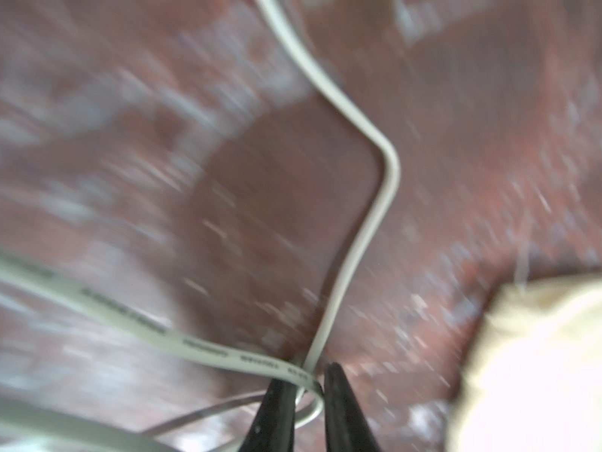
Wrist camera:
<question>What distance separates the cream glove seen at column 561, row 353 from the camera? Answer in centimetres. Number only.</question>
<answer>11.8</answer>
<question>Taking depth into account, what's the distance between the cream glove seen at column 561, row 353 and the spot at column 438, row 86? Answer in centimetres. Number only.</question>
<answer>13.3</answer>
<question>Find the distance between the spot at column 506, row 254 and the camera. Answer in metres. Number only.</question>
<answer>0.106</answer>
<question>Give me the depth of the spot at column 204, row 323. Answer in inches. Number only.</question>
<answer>3.4</answer>
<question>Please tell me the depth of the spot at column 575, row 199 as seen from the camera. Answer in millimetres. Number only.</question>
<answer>106</answer>
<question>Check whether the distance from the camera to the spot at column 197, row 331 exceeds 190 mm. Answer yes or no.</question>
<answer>No.</answer>
